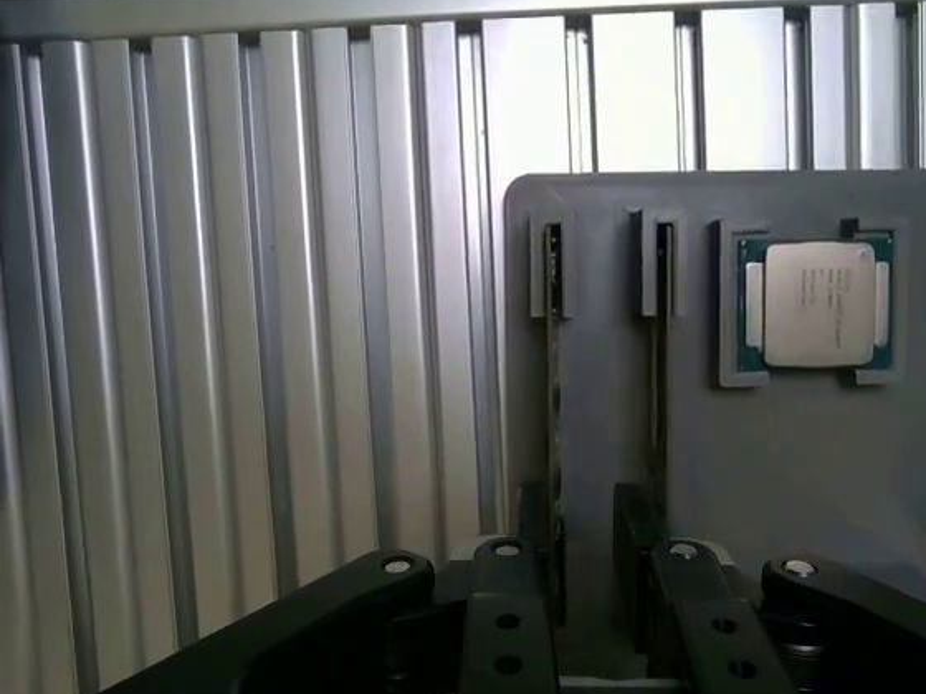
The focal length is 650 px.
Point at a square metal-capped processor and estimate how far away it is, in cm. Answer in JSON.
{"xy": [820, 283], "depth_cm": 21.8}
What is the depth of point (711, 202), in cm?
23.1
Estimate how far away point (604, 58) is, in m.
0.235
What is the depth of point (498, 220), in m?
0.237
